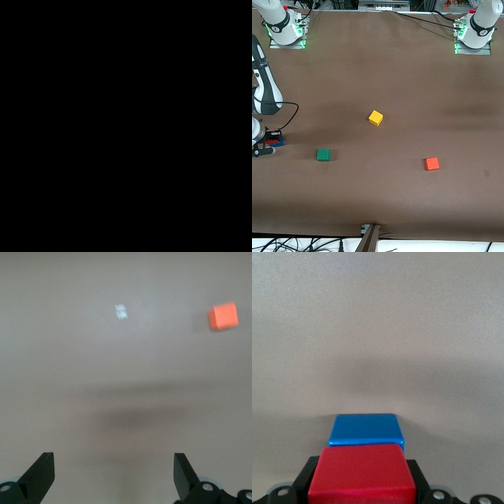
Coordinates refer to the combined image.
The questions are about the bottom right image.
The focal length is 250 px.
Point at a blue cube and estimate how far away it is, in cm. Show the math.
Position in the image: (366, 430)
Endpoints: (332, 428), (402, 433)
Apparent span = √((402 − 332)² + (433 − 428)²) = 70 px
True span ≈ 4.9 cm
Depth = focal length × true span / apparent span = 250 × 4.9 / 70 = 17.5 cm
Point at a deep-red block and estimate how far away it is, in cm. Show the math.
Position in the image: (362, 489)
Endpoints: (309, 489), (415, 489)
Apparent span = 415 − 309 = 106 px
True span ≈ 5.1 cm
Depth = focal length × true span / apparent span = 250 × 5.1 / 106 = 12.0 cm
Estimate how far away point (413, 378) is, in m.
0.20
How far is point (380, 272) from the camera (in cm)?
18.1
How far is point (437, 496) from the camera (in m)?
0.11
